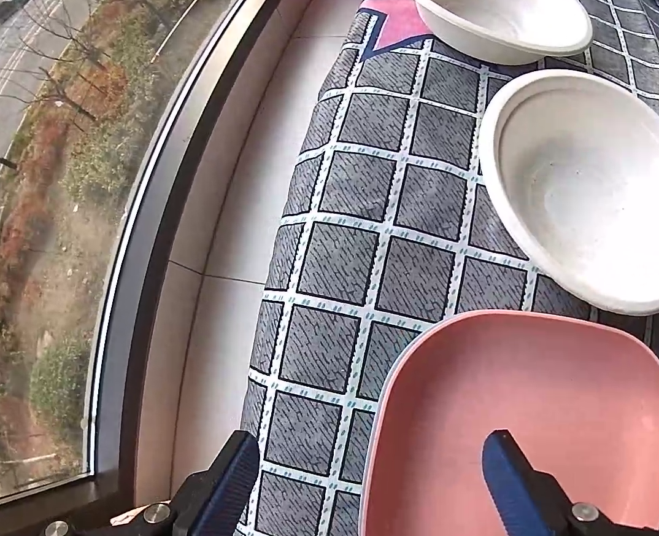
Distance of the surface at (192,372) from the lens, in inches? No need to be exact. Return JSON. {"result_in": 31}
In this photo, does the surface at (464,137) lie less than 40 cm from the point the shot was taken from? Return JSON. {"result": true}
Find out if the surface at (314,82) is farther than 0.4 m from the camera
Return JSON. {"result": true}
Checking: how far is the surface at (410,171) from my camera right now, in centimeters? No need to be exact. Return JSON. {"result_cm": 26}
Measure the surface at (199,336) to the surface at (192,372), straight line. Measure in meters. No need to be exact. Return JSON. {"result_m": 0.08}
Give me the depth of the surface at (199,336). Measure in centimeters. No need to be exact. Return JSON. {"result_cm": 81}
